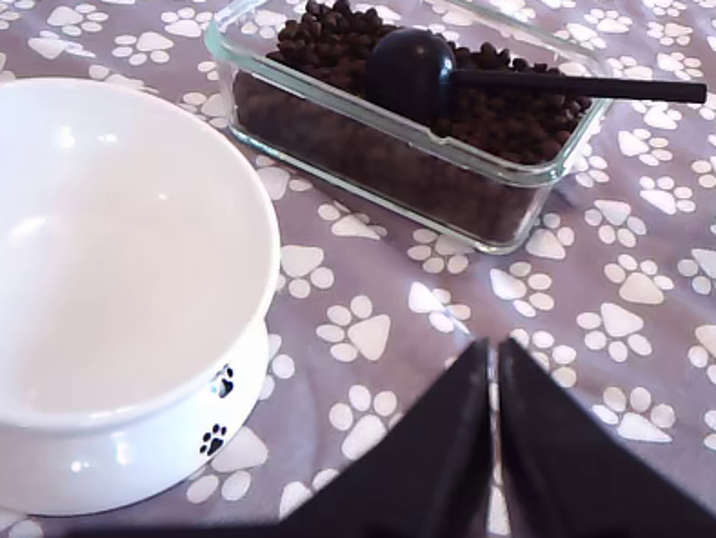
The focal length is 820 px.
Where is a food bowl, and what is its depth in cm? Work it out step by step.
Position in the image: (62, 288)
Edge pixels: (75, 79), (75, 515)
Span in the image = 515 − 79 = 436 px
True span ≈ 15.1 cm
Distance from the camera = focal length × true span ÷ span in the image = 820 × 15.1 ÷ 436 = 28.4 cm
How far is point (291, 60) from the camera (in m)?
0.418
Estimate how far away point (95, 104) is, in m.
0.303
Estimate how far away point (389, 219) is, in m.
0.396
